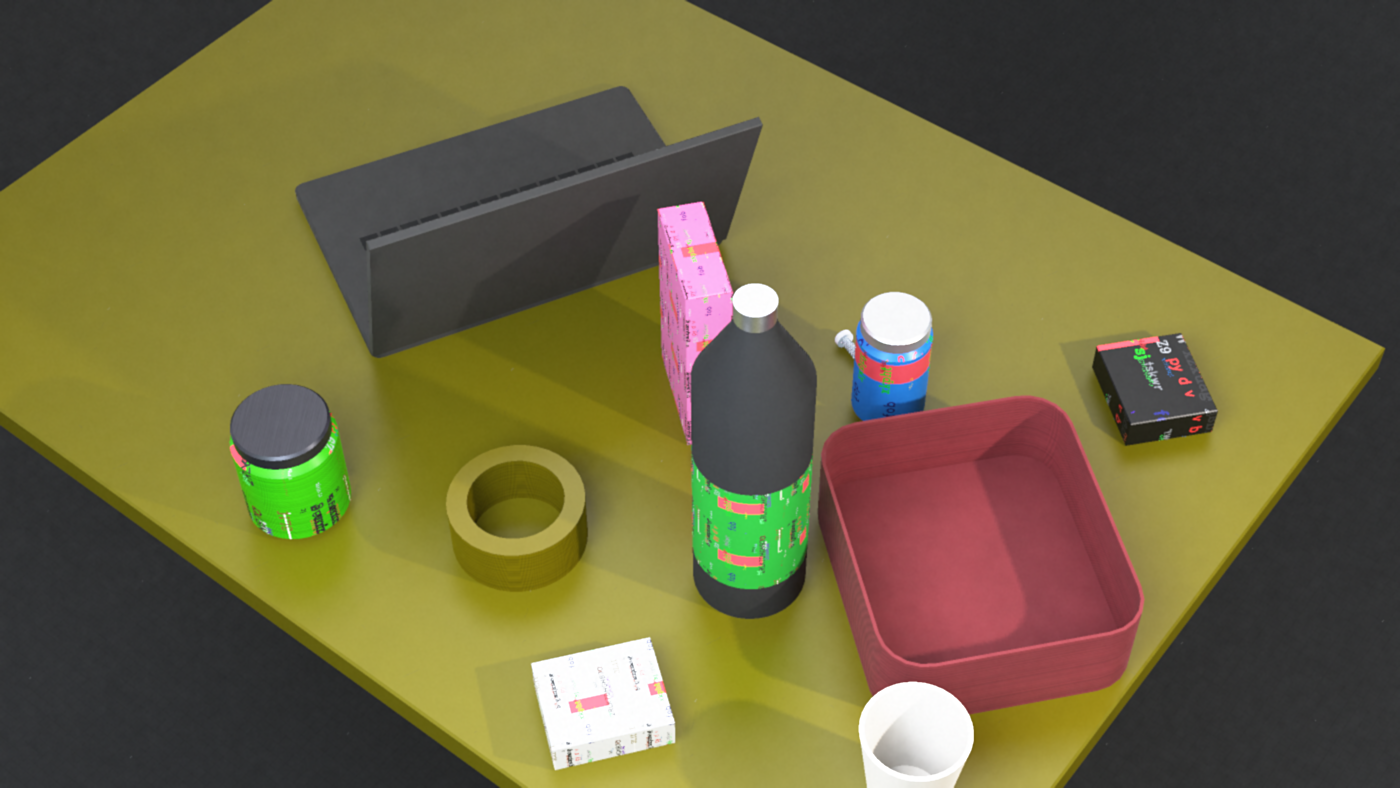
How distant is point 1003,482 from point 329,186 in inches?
26.40

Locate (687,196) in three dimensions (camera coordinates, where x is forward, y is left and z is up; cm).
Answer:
(171.1, 1.0, 16.4)

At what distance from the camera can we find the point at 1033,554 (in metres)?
1.61

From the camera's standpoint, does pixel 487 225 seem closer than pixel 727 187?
Yes

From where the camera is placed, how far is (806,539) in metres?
1.55

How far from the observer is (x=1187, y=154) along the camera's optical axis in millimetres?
2784

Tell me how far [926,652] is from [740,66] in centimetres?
68.7

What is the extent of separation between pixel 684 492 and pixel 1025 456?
27.9 centimetres

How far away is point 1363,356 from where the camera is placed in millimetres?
1747

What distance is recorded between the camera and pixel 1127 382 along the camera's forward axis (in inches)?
66.63

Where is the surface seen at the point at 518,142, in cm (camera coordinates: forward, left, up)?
(190.7, 16.8, 23.3)

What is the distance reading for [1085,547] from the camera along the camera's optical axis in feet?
5.30

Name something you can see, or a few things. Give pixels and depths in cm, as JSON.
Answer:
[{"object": "bolt", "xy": [846, 341], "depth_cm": 174.7}]

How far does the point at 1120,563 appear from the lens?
1535 mm

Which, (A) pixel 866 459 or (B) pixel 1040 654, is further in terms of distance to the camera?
(A) pixel 866 459

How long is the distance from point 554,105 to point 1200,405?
676mm

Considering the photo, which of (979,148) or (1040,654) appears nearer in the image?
(1040,654)

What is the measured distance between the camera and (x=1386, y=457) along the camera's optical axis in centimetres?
244.5
